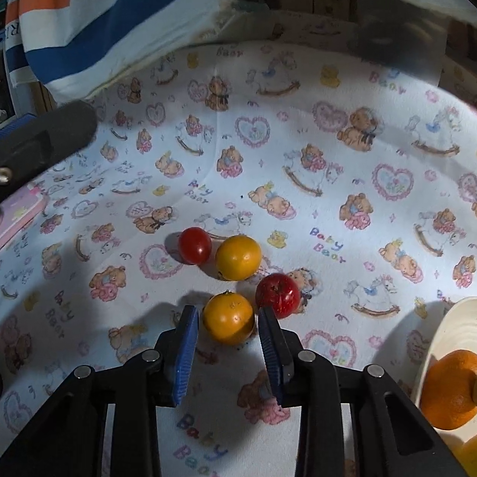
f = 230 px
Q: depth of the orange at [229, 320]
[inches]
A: Somewhere near 4.4 inches.
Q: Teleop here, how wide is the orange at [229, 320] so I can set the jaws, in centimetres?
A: Around 2.6 centimetres, I'd say.
